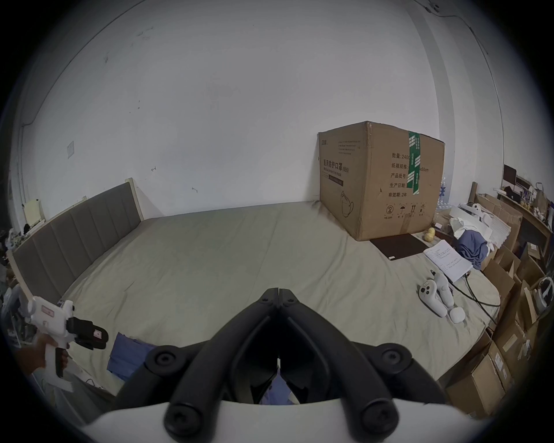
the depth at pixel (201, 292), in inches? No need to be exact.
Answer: 18
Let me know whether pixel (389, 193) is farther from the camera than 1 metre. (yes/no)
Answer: No.
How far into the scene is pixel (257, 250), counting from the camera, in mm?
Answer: 657
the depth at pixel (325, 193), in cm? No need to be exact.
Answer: 108
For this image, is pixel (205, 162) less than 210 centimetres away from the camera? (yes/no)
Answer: Yes.
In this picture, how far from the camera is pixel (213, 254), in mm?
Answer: 639
